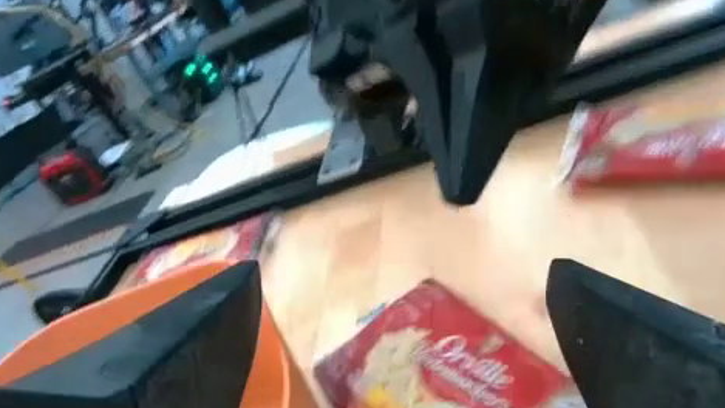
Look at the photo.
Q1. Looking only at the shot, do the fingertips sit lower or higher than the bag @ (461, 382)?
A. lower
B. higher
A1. B.

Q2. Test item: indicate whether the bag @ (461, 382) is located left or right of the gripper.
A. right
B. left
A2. A.

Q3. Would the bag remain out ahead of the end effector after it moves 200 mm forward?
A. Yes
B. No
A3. B.

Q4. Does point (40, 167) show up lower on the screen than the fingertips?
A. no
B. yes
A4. A.

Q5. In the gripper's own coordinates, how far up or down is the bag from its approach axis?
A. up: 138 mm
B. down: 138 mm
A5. B.

